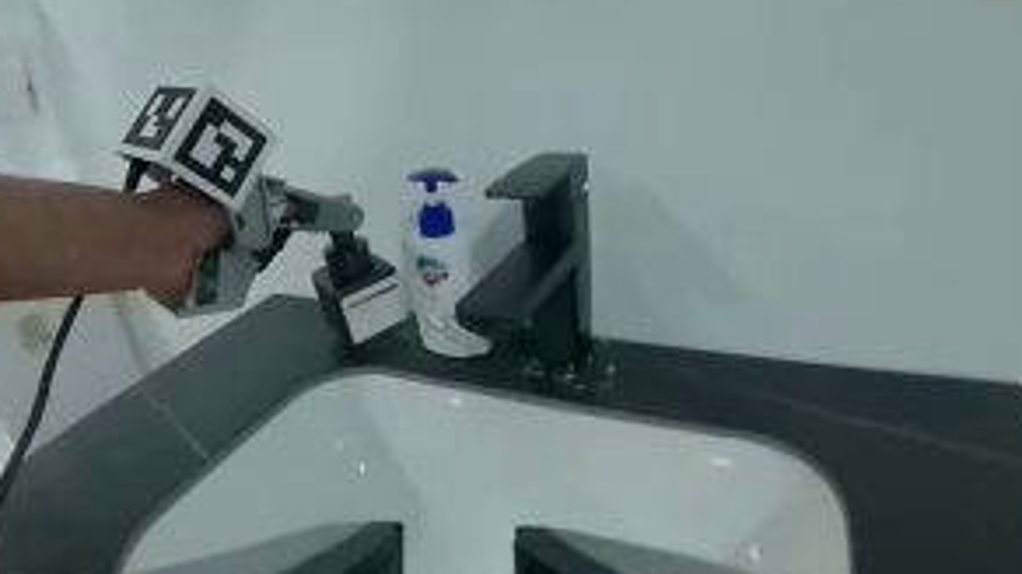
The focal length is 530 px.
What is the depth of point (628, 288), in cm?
44.8
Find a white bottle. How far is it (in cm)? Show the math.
Position in the image: (435, 250)
Edges: (420, 174), (457, 360)
Span in the image = sqrt((457 - 420)^2 + (360 - 174)^2) = 190 px
Physical span ≈ 16.8 cm
Distance from the camera = focal length * physical span / span in the image = 530 * 16.8 / 190 = 46.9 cm
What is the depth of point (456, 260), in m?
0.433
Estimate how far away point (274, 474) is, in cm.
40.6
